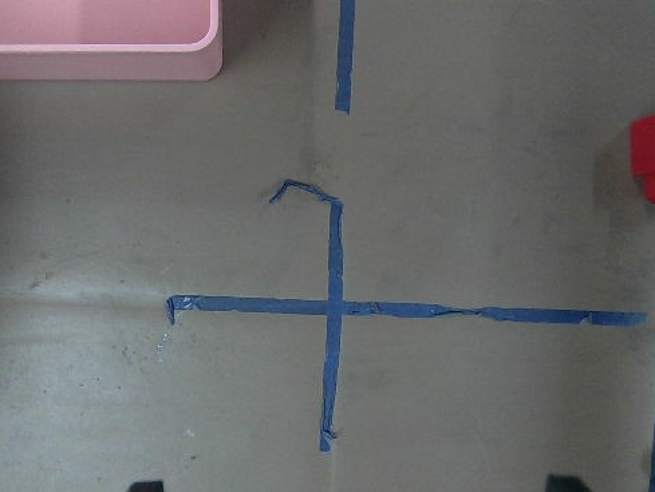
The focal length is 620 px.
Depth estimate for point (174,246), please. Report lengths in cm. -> 42.7 centimetres
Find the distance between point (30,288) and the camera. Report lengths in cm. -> 42.2 centimetres
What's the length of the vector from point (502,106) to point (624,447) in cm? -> 25.8 centimetres
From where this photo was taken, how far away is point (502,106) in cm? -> 43.7 centimetres
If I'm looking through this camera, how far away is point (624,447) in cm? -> 44.9 centimetres
